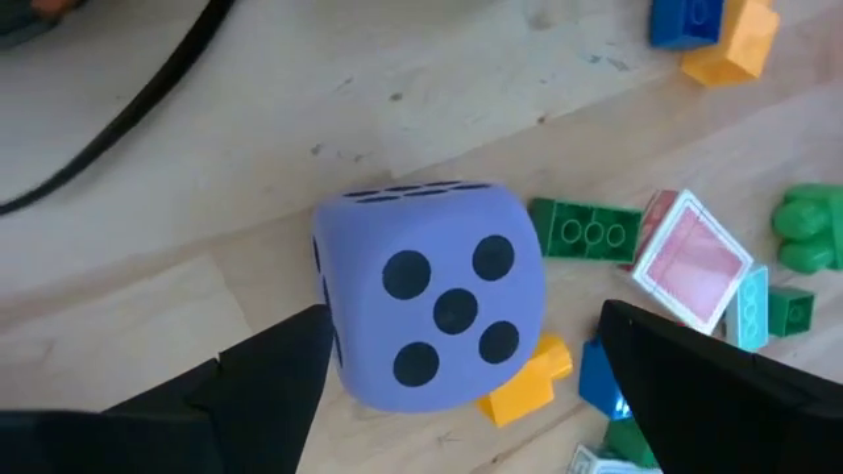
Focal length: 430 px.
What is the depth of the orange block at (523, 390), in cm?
23.9
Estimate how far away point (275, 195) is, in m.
0.20
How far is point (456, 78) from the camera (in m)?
0.22
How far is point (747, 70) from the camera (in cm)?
24.3
